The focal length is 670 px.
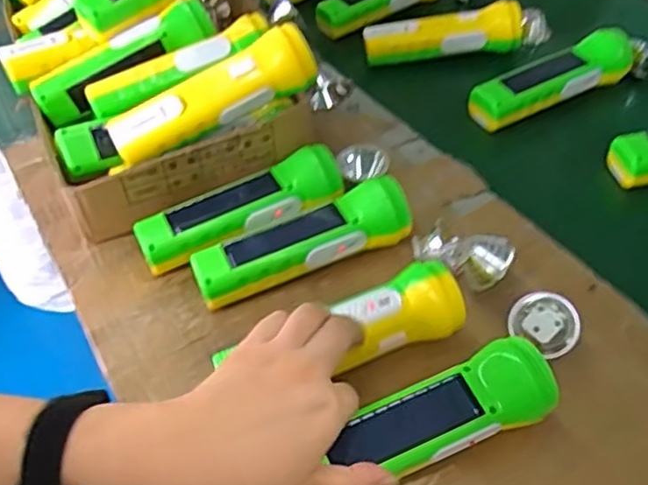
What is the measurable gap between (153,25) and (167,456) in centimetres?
39.9

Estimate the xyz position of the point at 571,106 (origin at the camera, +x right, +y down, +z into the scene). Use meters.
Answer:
(0.261, -0.144, 0.709)

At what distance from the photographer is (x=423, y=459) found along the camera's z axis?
37.8 cm

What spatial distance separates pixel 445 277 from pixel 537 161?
1.202 feet

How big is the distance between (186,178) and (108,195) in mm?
61

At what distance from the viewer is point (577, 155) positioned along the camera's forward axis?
0.739 metres

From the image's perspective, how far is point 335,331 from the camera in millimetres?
365

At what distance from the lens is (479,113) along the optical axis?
0.633 m

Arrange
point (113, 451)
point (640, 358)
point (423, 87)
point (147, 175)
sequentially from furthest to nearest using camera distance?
point (423, 87), point (147, 175), point (640, 358), point (113, 451)

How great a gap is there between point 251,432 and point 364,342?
0.388 feet

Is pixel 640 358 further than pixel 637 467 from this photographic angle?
Yes

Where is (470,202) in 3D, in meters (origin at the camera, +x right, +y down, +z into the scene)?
(0.121, -0.033, 0.557)

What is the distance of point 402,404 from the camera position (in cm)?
39.0

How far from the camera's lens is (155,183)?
51.3 centimetres

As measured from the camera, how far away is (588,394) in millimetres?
428

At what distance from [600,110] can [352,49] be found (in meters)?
0.275

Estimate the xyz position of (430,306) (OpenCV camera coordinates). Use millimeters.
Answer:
(68, 41, 430)

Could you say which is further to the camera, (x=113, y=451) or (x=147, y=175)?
(x=147, y=175)

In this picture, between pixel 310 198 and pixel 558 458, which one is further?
pixel 310 198

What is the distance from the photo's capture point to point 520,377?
401 millimetres

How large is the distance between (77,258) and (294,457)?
28.7 cm

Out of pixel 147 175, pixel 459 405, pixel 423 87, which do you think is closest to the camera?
pixel 459 405

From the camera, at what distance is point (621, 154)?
566 millimetres
